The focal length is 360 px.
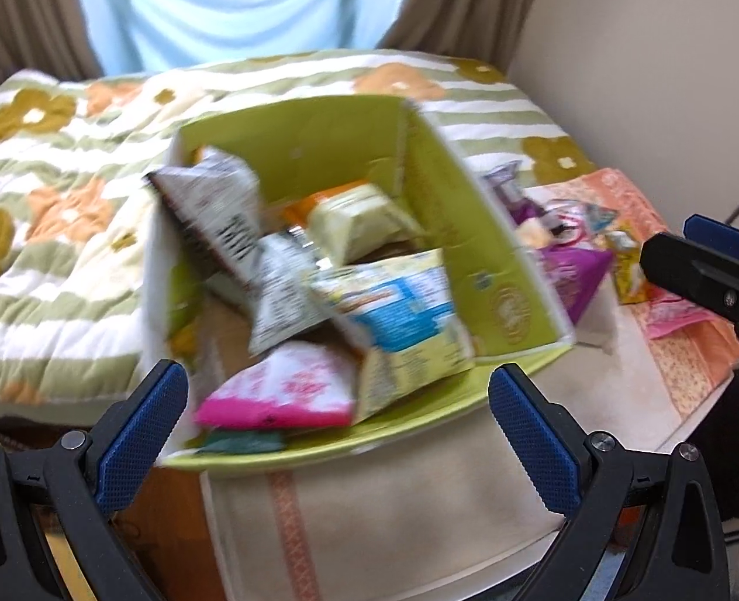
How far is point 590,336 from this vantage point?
322 mm

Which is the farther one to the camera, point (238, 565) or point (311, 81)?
point (311, 81)

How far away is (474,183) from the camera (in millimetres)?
263

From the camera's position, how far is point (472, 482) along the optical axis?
25.2cm

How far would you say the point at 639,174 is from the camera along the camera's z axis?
78.2 cm

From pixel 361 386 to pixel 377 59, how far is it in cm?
108.1

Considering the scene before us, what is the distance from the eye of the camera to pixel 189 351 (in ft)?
0.743

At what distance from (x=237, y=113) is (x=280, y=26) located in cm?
111.0

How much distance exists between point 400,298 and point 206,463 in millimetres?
160

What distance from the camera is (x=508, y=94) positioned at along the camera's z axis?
0.970 metres

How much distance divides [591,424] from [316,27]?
1437 millimetres

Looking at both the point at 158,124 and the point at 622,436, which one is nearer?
the point at 622,436

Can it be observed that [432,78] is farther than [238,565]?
Yes

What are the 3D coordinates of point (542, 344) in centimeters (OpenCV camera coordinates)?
(11.4, 3.1, 21.7)

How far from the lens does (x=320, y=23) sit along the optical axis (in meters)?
1.047

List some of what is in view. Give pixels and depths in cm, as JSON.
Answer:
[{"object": "flowered green-striped quilt", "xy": [48, 232], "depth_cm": 48.3}, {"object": "blue-and-yellow bag", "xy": [399, 314], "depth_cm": 23.9}, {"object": "purple bag", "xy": [568, 279], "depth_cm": 27.5}, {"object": "pink bag", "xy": [282, 393], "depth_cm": 20.6}, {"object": "green cardboard box", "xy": [463, 209], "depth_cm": 28.3}]

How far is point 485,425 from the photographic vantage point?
275 mm

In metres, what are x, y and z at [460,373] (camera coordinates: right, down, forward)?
(0.072, 0.058, 0.273)
